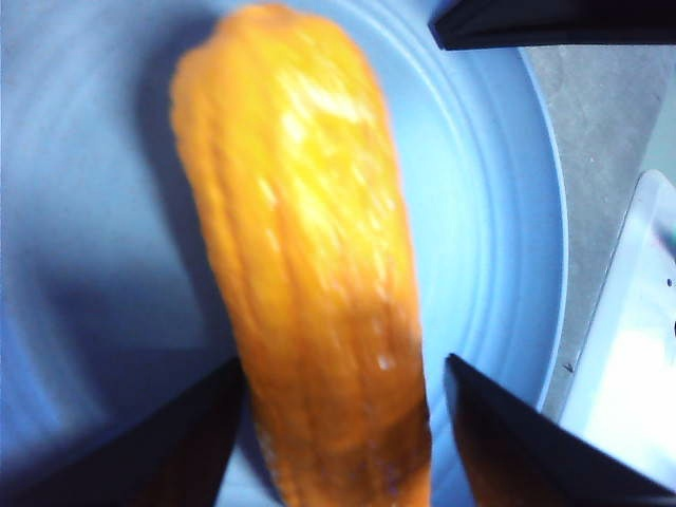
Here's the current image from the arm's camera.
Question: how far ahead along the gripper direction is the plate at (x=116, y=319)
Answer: 0.007 m

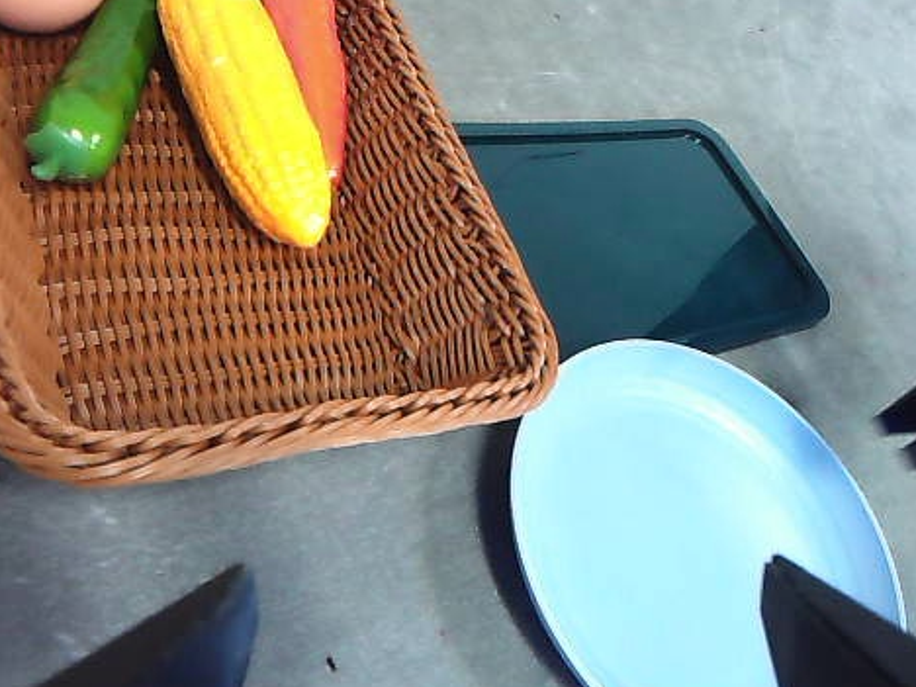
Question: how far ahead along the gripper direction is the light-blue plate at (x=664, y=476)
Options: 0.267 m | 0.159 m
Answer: 0.267 m

